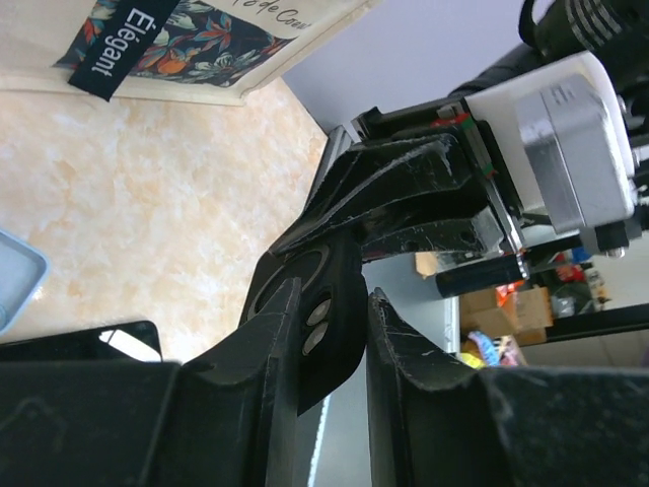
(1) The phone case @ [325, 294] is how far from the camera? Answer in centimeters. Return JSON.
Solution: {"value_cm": 15.9}
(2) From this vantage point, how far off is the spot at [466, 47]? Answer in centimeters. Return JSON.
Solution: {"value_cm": 68.3}
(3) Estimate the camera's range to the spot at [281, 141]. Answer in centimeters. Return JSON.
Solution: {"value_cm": 65.8}
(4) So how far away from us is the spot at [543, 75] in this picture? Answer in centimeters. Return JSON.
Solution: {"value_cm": 14.4}
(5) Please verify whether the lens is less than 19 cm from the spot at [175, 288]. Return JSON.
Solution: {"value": false}
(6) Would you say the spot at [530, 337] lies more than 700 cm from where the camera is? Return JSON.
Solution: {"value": false}
